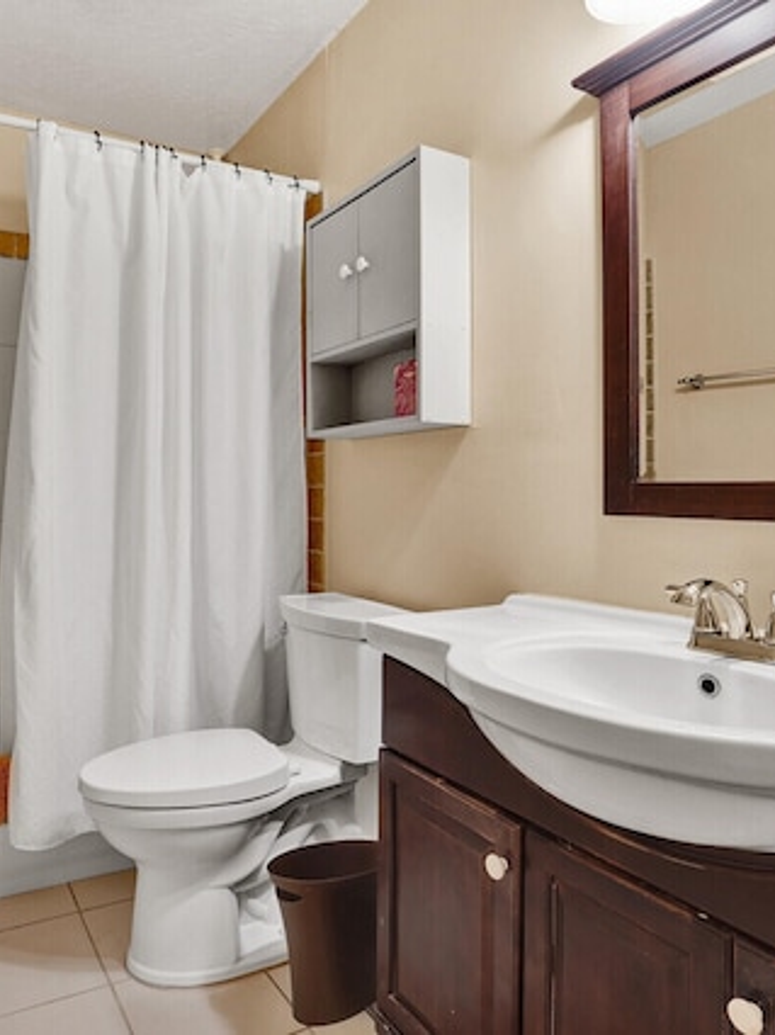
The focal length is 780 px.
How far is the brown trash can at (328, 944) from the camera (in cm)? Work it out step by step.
Edges: (317, 842), (347, 1020)
Physical size ≈ 35.8 cm
Size in the image = √((347 − 317)² + (1020 − 842)²) = 181 px
Distance = focal length × physical size / size in the image = 780 × 35.8 / 181 = 154.3 cm
